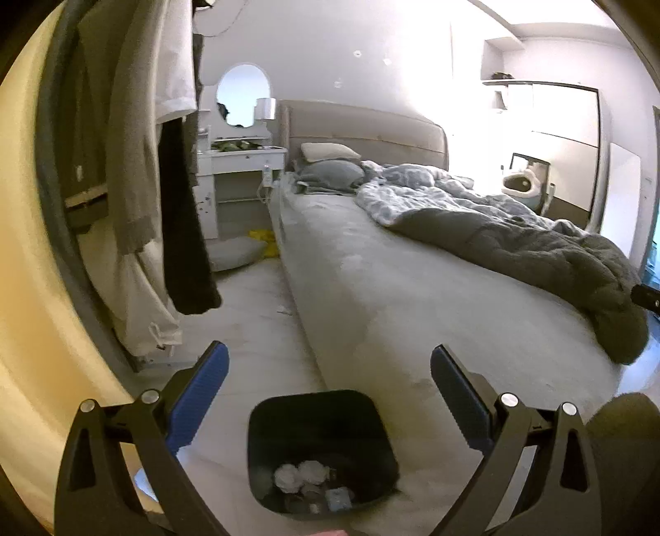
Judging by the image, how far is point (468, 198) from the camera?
4.622ft

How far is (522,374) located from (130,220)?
590 mm

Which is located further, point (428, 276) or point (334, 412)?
point (428, 276)

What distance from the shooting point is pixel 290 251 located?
1.087m

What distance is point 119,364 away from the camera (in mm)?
448

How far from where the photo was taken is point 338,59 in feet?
5.001

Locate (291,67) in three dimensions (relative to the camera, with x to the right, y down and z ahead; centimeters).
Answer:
(-27.8, -158.8, 146.8)

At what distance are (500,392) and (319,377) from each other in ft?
2.041

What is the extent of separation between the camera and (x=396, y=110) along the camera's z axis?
185.6 centimetres

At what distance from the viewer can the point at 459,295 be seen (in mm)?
430

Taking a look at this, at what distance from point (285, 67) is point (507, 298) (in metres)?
2.053

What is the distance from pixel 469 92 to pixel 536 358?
294.9cm

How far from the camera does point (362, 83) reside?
1.679m

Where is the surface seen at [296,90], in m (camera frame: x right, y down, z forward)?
(-0.242, -1.401, 1.575)

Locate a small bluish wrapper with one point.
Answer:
(338, 497)

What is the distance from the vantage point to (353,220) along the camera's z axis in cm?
82.0

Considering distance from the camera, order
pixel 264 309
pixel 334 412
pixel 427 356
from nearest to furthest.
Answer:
pixel 427 356, pixel 334 412, pixel 264 309

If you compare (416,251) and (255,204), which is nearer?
(416,251)
